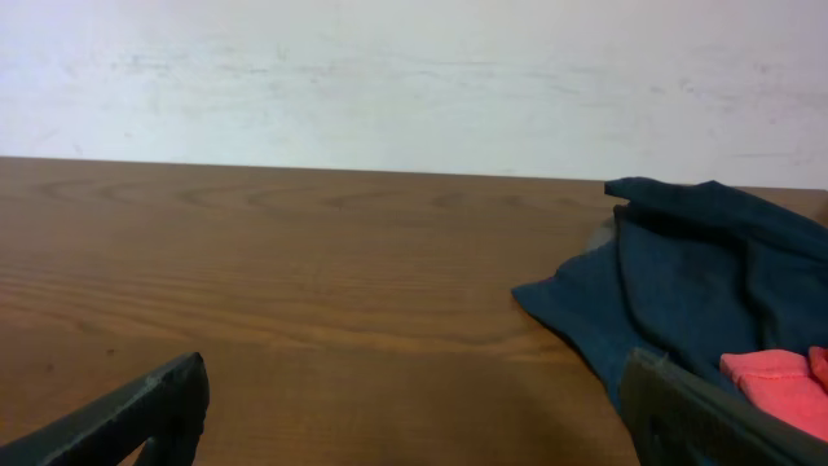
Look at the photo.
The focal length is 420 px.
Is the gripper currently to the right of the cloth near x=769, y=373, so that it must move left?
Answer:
nope
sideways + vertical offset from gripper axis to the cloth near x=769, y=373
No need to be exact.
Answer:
To line the gripper up with the cloth near x=769, y=373 in its own frame, it should move 23 cm right and 12 cm down.
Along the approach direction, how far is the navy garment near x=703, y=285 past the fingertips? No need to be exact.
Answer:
22 cm.
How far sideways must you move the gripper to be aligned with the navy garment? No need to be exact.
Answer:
Looks like 24 cm right.
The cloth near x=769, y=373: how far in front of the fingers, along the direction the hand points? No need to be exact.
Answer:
13 cm in the pointing direction.
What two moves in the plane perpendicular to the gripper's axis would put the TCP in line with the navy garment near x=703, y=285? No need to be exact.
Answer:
The gripper should go 24 cm right and 11 cm down.
